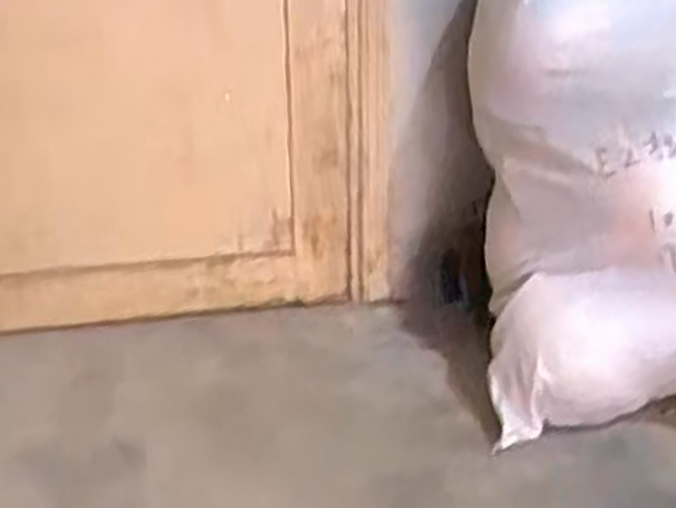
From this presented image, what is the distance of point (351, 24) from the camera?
6.852ft

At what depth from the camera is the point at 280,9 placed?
2062mm

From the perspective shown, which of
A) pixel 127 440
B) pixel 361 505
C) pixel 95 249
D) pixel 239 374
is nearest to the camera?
pixel 361 505

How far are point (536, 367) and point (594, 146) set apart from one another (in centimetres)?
34.0

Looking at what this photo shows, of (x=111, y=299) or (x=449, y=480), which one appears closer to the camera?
(x=449, y=480)

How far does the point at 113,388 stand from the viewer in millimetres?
1702

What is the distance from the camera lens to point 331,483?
1481mm

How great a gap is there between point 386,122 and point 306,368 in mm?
582

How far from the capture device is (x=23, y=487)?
149.9 centimetres

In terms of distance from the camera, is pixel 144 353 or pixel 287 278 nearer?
pixel 144 353

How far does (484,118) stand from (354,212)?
45.8 centimetres

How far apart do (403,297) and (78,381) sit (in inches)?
26.98

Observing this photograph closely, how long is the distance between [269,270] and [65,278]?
1.279 ft

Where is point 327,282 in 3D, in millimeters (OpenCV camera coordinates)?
(-21, 56, 2125)

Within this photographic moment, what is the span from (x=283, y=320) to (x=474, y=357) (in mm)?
352

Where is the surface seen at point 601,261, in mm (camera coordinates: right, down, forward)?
(382, 10, 1528)

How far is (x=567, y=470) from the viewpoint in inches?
58.46

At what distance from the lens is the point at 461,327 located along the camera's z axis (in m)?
1.94

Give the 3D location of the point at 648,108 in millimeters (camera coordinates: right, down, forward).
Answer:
(427, -200, 1443)

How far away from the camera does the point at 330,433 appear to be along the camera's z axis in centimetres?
159.6

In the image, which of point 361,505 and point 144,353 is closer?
point 361,505

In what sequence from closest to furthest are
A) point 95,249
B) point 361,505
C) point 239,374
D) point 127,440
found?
1. point 361,505
2. point 127,440
3. point 239,374
4. point 95,249

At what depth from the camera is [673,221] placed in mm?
1435
